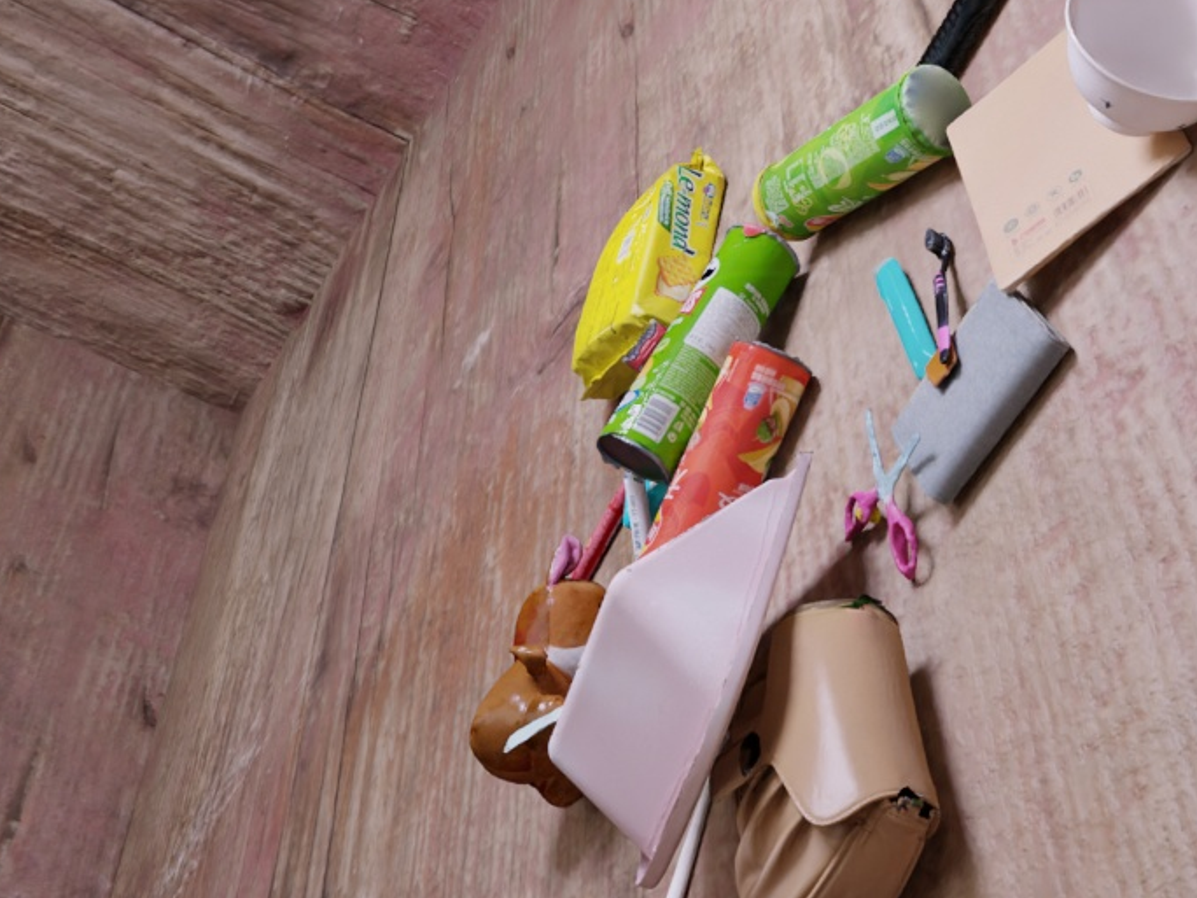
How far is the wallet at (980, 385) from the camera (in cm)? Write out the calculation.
Opposite edges: (1040, 312), (913, 479)
Physical size ≈ 13.7 cm
Apparent size = √((1040 - 913)² + (479 - 312)²) = 210 px
Focal length ≈ 1610 px
Depth = focal length · physical size / apparent size = 1610 · 13.7 / 210 = 105.0 cm
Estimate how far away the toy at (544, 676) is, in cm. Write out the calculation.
Opposite edges: (568, 574), (544, 799)
Physical size ≈ 18.7 cm
Apparent size = √((568 - 544)² + (799 - 574)²) = 226 px
Depth = focal length · physical size / apparent size = 1610 · 18.7 / 226 = 133.2 cm
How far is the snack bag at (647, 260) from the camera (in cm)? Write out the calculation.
Opposite edges: (721, 170), (583, 395)
Physical size ≈ 26.7 cm
Apparent size = √((721 - 583)² + (395 - 170)²) = 264 px
Depth = focal length · physical size / apparent size = 1610 · 26.7 / 264 = 162.8 cm
